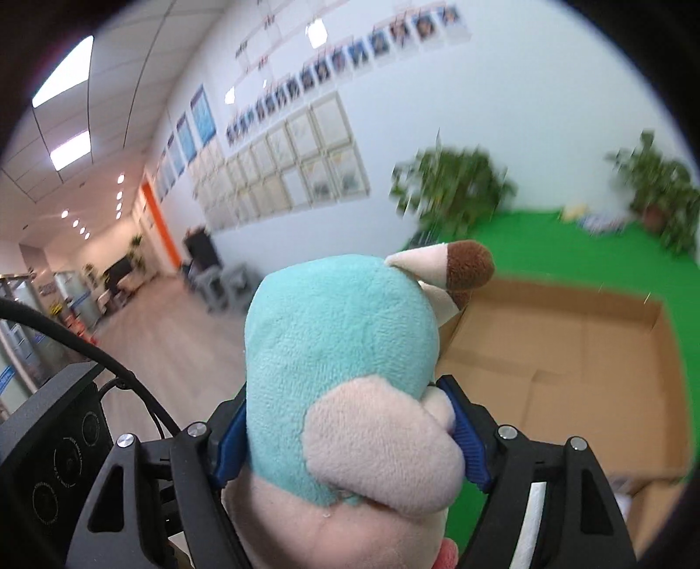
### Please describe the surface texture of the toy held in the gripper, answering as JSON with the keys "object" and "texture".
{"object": "toy", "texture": "soft and fuzzy"}

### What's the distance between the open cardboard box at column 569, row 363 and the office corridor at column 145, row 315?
About 575.4 cm

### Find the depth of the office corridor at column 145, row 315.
About 405.3 cm

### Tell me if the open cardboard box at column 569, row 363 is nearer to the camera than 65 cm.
Yes

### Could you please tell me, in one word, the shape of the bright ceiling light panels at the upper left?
Rectangular

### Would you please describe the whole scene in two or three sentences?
A gripper holds a soft plush toy in light blue and pale pink in the foreground, with an open cardboard box on a green surface to the right. Leafy potted plants stand near a white wall that displays rows of portraits and framed documents. On the left, a long indoor space with a light floor and ceiling lights stretches into the background.

